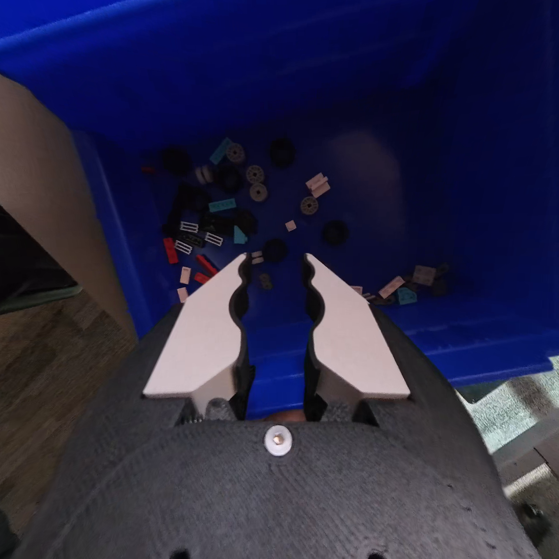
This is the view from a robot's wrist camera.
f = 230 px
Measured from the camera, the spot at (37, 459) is 1210 millimeters away.
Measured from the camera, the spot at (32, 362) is 1119 millimeters away.
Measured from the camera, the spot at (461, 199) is 192 millimeters away.
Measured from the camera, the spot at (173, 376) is 67 millimeters away.
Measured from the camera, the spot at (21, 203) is 224 millimeters away.
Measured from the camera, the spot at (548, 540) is 1170 millimeters away.
